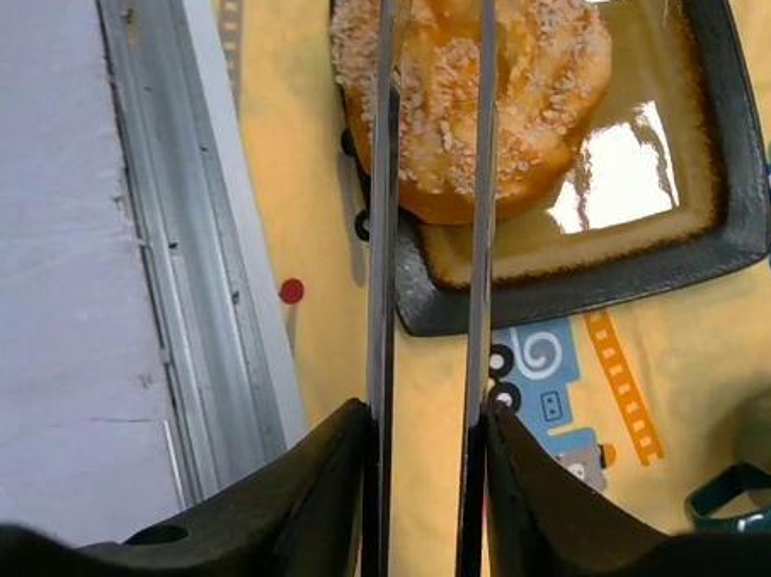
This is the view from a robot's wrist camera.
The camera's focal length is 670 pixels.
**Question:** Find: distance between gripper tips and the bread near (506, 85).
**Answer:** 6.8 inches

